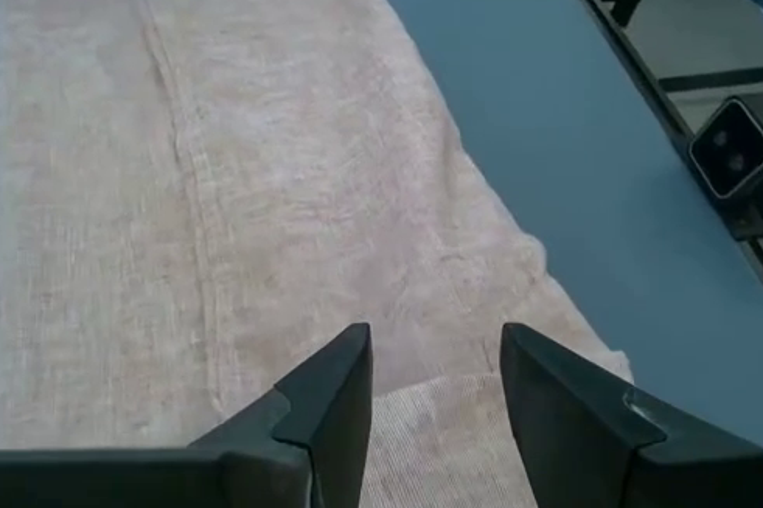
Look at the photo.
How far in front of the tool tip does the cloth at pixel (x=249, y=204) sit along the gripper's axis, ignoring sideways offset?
Estimated 18.0 centimetres.
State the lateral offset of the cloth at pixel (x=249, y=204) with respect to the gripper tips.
9.0 centimetres to the left, roughly.
